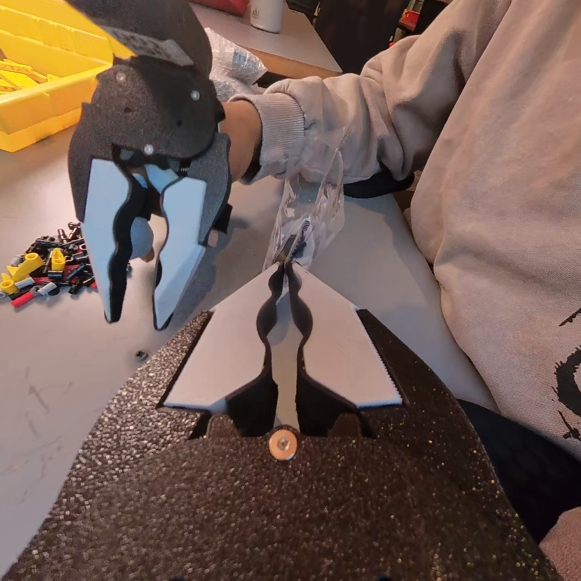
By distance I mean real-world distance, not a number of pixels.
line length point [365, 498] to point [310, 225]: 14.7 centimeters.
farther of point [43, 577] and point [310, 225]: Point [310, 225].
point-to-point distance point [43, 577]–point [412, 39]: 48.2 centimeters.
farther target (point [186, 162], point [412, 39]): Point [412, 39].
depth at point [267, 198]: 32.0 centimeters.
point [365, 498] range from camera: 4.5 centimeters.
3D distance between point [450, 196] and point [267, 198]: 20.9 centimeters.
point [450, 196] camera depth: 25.5 centimeters.
